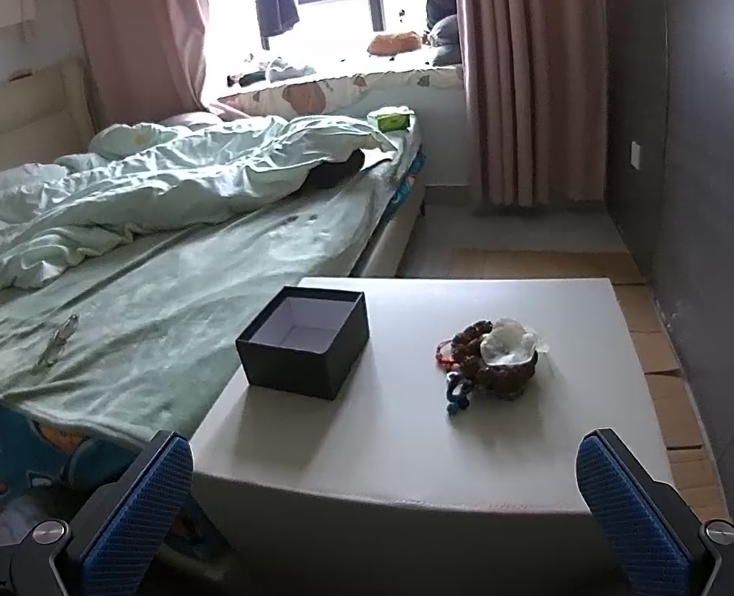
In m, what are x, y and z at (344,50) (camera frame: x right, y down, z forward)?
(-0.145, -1.497, 2.493)

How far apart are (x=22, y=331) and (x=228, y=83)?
2.28 m

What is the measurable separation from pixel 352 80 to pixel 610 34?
112.7cm

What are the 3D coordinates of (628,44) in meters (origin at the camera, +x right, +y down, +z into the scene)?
(0.895, -0.883, 1.220)

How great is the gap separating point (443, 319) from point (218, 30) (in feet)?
8.30

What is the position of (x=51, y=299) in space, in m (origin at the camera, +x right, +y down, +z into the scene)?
(-0.635, 0.000, 0.766)

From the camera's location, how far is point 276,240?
32.85 inches

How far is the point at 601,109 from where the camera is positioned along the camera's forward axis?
1.58 metres

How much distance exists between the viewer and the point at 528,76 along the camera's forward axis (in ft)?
5.11

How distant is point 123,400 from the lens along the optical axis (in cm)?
47.5

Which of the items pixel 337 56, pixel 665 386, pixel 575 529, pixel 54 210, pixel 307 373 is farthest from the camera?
pixel 337 56

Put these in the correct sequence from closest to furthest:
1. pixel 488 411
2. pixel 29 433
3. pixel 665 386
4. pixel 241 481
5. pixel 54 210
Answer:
pixel 241 481 < pixel 488 411 < pixel 29 433 < pixel 665 386 < pixel 54 210

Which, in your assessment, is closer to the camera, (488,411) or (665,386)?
(488,411)

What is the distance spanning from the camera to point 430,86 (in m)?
1.81

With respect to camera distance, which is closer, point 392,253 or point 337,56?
point 392,253

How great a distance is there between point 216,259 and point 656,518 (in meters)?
0.80

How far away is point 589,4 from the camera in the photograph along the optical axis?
54.35 inches

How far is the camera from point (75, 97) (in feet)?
6.83

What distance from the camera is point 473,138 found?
176.6 centimetres

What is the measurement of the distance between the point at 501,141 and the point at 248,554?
5.607 feet

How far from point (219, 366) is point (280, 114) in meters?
1.79

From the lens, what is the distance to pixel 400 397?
436mm
